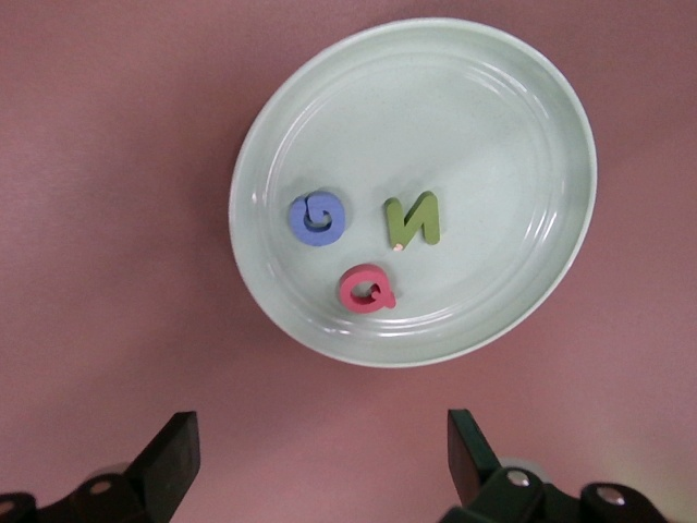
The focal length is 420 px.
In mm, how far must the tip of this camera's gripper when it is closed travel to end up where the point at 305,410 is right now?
165

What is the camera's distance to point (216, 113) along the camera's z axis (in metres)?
0.211

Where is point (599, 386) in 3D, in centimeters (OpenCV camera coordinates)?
(20.0, 9.9, 33.7)

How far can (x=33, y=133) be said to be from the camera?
20.8cm

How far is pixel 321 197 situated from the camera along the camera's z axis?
228 mm

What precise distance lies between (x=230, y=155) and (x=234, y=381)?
16.2 centimetres

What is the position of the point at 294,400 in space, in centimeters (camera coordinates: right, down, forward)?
(-4.2, 10.2, 31.3)

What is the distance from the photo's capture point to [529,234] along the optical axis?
25.4cm

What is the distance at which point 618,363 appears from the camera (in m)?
0.325

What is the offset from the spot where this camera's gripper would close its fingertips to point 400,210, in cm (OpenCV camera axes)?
(3.9, -8.9, 7.4)

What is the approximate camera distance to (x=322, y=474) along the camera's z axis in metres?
0.359

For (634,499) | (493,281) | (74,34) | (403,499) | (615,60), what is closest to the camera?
(634,499)

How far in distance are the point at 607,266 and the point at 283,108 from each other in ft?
0.758

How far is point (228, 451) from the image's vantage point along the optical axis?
1.097 feet

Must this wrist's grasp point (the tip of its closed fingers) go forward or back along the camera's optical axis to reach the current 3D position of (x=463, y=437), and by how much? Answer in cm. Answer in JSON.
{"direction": "back", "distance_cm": 3.8}

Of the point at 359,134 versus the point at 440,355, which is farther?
the point at 440,355

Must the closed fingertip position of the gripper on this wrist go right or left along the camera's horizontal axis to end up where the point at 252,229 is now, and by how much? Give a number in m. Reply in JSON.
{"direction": "left", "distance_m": 0.042}

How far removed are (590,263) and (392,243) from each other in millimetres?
138

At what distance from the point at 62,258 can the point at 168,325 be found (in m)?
0.071

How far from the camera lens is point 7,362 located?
0.273 meters

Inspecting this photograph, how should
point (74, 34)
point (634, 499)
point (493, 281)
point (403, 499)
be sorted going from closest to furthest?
point (634, 499)
point (74, 34)
point (493, 281)
point (403, 499)

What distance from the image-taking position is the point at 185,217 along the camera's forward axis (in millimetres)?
236

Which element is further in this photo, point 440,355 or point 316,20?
point 440,355

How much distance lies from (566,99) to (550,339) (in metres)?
0.174

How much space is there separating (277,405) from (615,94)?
294mm

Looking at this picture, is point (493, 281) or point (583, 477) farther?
point (583, 477)

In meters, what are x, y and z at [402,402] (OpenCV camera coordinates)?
(0.040, 0.108, 0.325)
